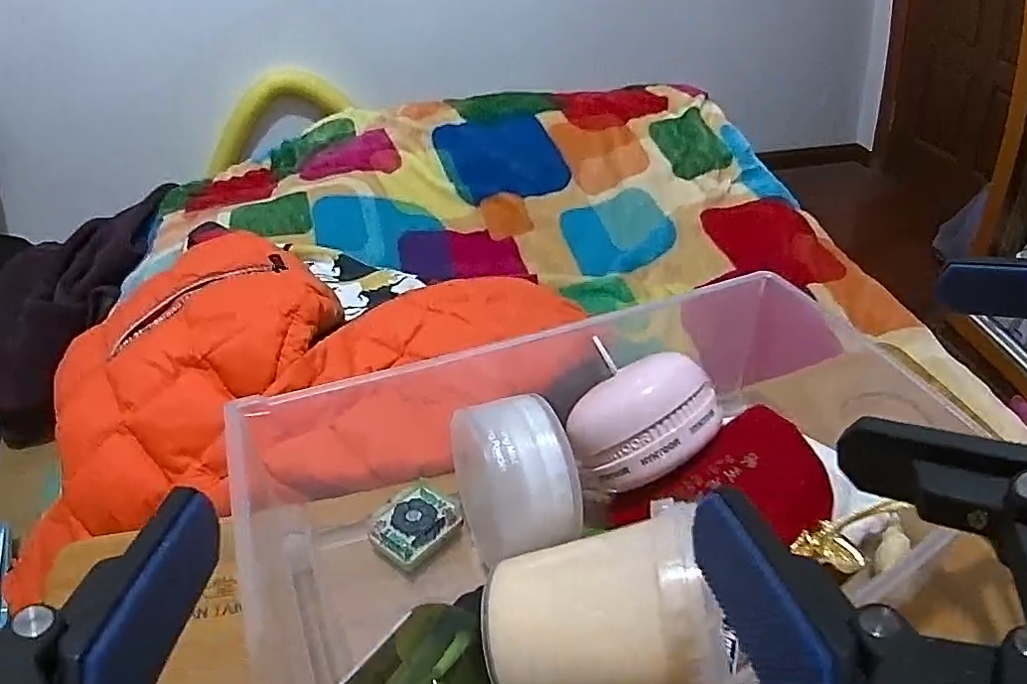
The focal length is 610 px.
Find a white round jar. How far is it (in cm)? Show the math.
Position in the image: (516, 466)
Endpoints: (459, 496), (575, 462)
Size in pixels = √((575 - 459)² + (496 - 462)²) = 121 px
Actual size ≈ 4.3 cm
Distance = focal length × actual size / size in pixels = 610 × 4.3 / 121 = 21.7 cm
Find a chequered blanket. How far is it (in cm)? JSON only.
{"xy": [557, 200], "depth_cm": 75.2}
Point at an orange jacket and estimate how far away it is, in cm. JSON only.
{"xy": [181, 366], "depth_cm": 35.1}
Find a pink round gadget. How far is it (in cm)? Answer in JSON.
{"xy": [643, 417], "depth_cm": 21.4}
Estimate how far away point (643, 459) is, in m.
0.21
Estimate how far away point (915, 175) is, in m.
1.81
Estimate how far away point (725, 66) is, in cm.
178.9
